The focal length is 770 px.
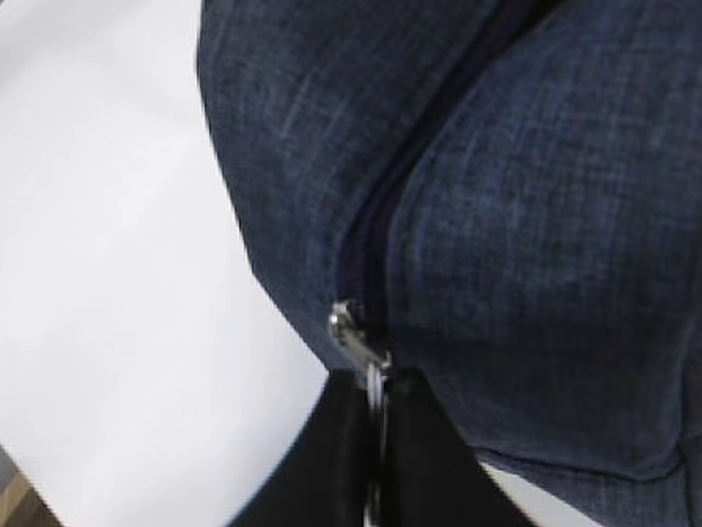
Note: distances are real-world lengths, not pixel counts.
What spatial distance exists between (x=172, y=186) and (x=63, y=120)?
146 millimetres

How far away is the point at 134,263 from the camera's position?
0.462 m

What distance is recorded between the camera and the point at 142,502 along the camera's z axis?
0.382 metres

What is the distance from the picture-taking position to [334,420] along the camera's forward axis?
3.86 inches

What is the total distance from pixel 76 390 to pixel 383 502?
37.4 cm

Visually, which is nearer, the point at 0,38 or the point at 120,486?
the point at 120,486

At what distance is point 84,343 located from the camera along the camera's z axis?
45.4 cm

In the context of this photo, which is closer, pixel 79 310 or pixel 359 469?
pixel 359 469

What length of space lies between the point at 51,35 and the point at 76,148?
139 mm

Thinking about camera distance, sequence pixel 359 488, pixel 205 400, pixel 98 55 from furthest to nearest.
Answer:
pixel 98 55, pixel 205 400, pixel 359 488

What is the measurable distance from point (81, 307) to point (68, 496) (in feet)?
0.372

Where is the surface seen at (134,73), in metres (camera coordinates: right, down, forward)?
(-0.149, -0.132, 0.543)

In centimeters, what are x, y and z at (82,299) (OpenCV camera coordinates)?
(-16.1, 2.2, 47.2)

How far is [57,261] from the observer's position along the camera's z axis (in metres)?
0.501

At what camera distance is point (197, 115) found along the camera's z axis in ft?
1.598

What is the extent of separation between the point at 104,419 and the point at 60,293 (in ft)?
0.338

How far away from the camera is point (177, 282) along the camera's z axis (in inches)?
17.20

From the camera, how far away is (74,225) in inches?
19.97

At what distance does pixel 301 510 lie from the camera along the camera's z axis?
0.261 ft

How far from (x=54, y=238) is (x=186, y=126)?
11.6 centimetres

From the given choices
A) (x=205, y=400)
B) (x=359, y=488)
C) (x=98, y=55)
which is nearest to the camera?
(x=359, y=488)

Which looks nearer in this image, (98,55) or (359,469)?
(359,469)

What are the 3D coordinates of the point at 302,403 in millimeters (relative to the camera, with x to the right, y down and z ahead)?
(-22, 65, 358)
